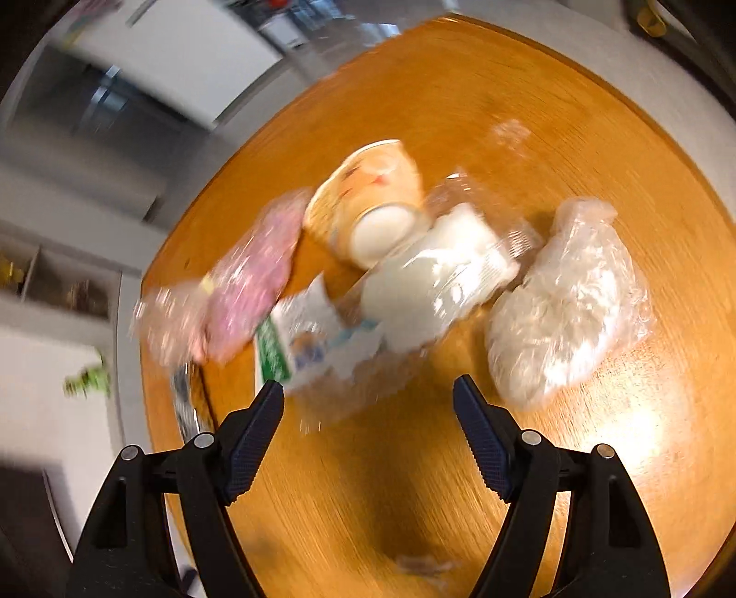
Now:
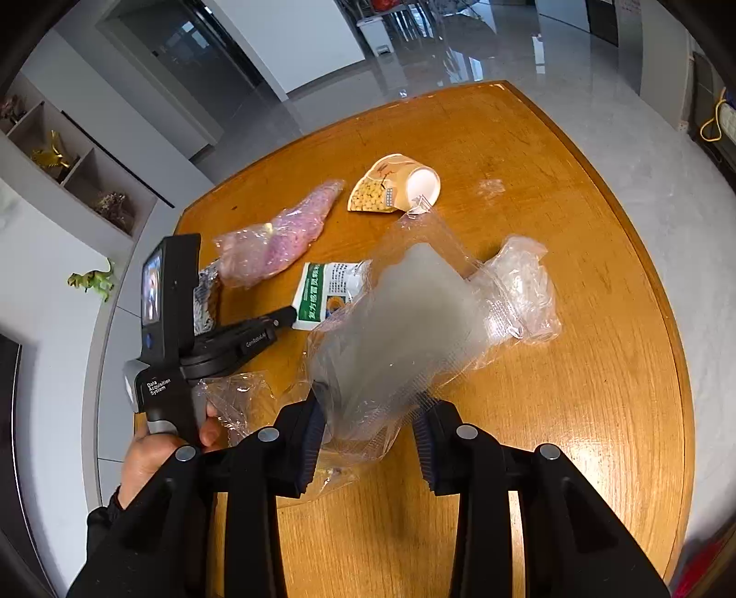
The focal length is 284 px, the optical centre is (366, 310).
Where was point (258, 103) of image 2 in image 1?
[190, 141]
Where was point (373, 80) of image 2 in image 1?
[295, 78]
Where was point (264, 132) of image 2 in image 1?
[205, 165]
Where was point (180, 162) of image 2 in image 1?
[130, 227]
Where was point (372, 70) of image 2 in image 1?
[291, 68]
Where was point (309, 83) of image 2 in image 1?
[234, 102]
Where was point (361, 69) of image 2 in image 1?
[279, 70]
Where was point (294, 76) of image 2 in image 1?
[215, 100]
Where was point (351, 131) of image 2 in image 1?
[291, 122]
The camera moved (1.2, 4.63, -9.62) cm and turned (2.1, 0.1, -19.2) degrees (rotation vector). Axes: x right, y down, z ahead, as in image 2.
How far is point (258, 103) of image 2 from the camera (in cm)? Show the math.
Same point in image 1: (190, 141)
Lens distortion: too large to triangulate
Depth: about 220.8 cm
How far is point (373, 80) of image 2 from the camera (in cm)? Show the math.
Same point in image 1: (295, 78)
Lens distortion: too large to triangulate
Depth: about 148.9 cm
